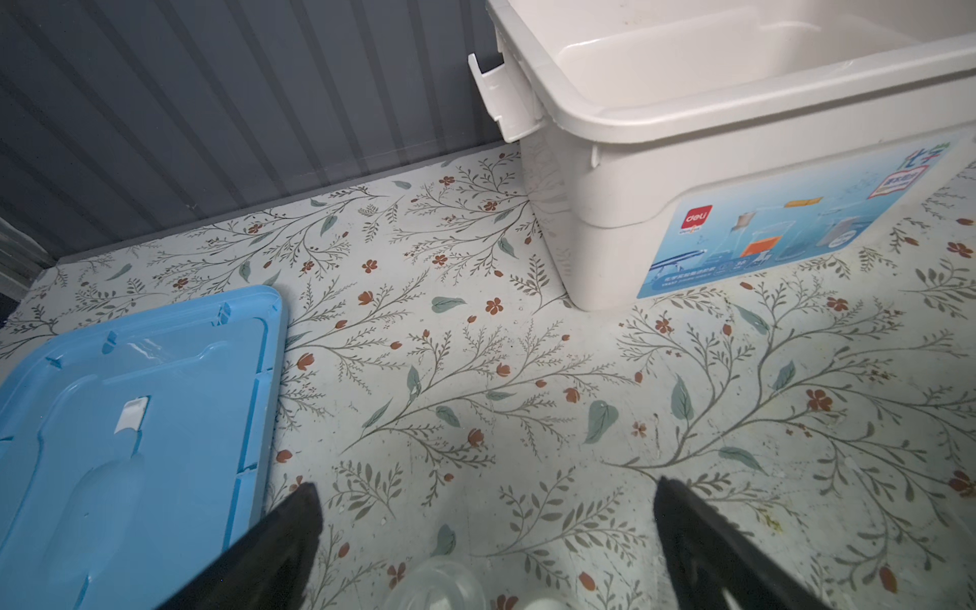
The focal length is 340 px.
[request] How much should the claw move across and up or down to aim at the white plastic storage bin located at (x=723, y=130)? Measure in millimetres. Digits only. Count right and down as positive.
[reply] 113, -84
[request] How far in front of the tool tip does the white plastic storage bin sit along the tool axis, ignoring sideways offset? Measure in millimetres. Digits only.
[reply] 116
